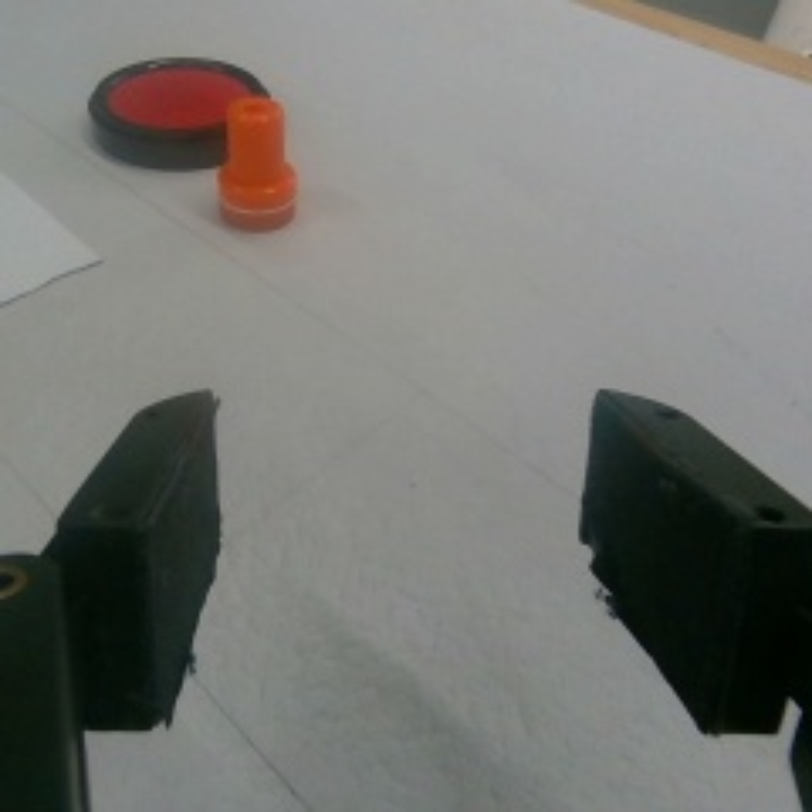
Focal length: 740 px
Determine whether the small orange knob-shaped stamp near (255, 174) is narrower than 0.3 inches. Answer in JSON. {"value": false}
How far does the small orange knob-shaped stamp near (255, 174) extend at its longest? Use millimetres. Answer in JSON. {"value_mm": 39}
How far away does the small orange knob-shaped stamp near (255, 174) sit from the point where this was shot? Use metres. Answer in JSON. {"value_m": 0.234}
